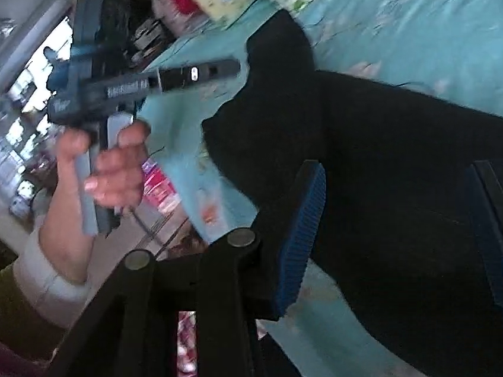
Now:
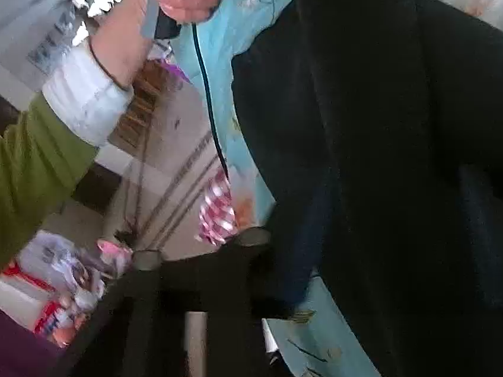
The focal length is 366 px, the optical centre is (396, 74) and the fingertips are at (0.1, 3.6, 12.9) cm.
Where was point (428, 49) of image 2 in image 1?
[325, 107]
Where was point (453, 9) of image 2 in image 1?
[342, 76]
